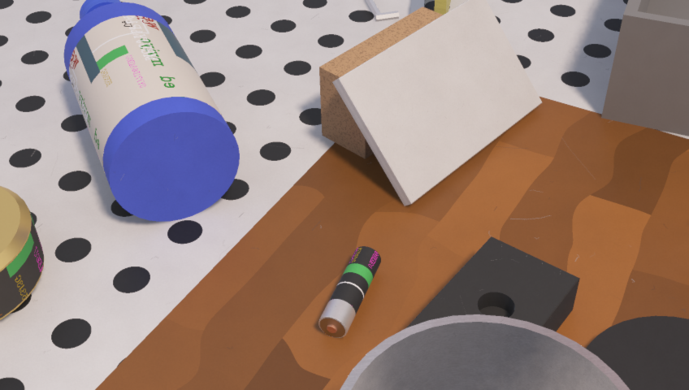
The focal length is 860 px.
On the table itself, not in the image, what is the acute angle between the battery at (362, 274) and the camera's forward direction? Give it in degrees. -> Approx. 21°
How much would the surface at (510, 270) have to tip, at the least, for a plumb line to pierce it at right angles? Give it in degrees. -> Approx. 0°
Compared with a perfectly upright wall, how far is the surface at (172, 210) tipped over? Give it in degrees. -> Approx. 0°
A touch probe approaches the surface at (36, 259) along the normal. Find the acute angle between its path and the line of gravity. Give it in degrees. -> Approx. 90°
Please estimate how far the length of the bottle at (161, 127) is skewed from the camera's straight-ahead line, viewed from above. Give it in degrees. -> Approx. 23°
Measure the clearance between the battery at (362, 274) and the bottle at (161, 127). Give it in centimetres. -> Approx. 8.2 cm
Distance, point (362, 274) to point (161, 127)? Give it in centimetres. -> Approx. 12.4 cm
